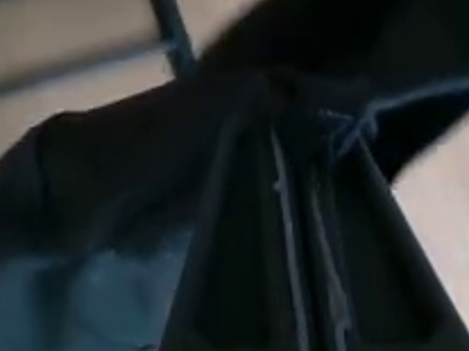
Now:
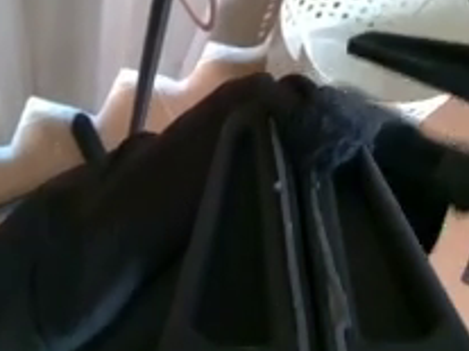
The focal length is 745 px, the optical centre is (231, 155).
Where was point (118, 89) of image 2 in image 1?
out of view
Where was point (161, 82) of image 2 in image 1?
out of view
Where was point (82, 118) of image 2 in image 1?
out of view
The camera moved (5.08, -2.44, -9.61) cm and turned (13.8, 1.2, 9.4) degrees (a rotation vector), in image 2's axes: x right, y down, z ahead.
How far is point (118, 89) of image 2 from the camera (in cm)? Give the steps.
Match in image 1: out of view, so can't triangulate
Estimated depth ≈ 156.5 cm
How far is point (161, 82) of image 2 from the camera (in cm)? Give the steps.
Match in image 1: out of view, so can't triangulate
Estimated depth ≈ 157.2 cm
